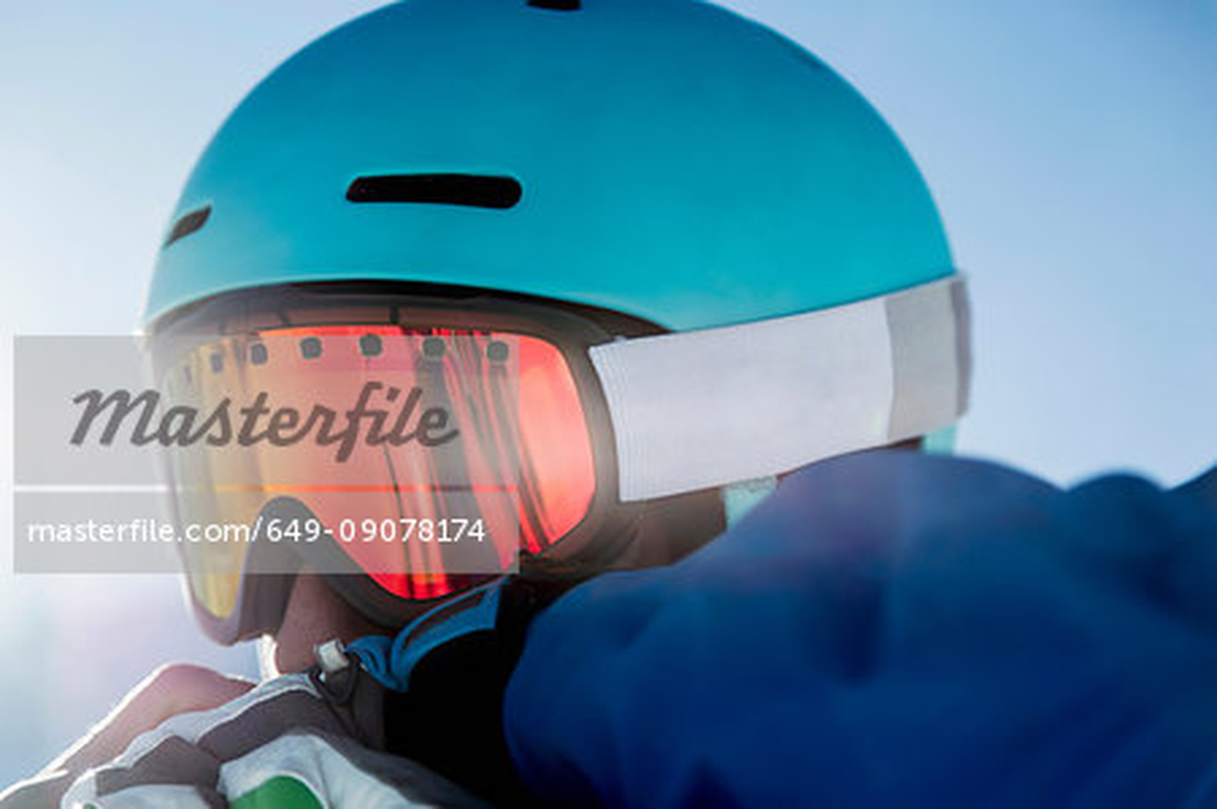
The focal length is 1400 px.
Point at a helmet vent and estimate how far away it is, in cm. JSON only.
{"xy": [439, 190], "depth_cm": 44.6}
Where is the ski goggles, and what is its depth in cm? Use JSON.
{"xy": [504, 423], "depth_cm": 43.7}
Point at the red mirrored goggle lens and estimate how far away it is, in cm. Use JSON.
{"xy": [407, 461], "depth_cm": 44.6}
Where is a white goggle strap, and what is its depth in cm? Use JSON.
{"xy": [785, 390], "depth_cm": 43.4}
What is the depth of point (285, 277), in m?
0.445
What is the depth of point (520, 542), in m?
0.438
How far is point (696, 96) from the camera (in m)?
0.462
